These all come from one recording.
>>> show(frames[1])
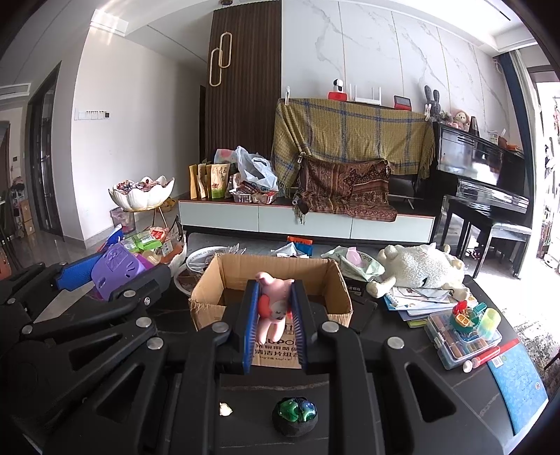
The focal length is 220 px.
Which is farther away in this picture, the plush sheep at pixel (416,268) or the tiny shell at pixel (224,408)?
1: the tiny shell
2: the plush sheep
2
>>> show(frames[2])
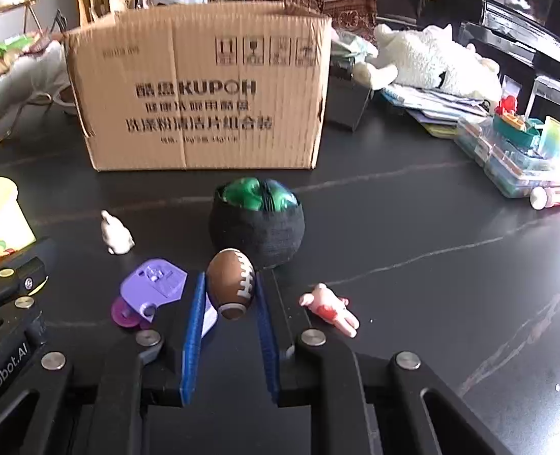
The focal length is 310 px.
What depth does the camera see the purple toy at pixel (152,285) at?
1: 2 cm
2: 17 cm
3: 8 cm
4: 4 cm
2
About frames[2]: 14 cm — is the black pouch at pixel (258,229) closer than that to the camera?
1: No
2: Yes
1
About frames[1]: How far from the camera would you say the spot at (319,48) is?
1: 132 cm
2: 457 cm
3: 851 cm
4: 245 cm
1
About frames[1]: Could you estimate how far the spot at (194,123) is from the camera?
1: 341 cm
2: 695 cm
1
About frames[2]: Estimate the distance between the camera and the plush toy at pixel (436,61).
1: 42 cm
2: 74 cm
1
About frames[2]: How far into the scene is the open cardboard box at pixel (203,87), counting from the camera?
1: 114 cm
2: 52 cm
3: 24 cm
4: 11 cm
3
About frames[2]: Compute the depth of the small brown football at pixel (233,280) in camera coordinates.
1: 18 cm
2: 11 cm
2
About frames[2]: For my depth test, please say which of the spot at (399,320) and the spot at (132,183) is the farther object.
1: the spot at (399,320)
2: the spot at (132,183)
2
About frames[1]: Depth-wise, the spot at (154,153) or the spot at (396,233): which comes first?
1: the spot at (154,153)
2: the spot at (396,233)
2
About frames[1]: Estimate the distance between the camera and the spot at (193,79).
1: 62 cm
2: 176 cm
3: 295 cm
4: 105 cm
3
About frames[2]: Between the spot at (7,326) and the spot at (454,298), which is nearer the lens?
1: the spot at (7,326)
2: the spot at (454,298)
1
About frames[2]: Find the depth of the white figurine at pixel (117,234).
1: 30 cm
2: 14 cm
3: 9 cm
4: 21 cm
4
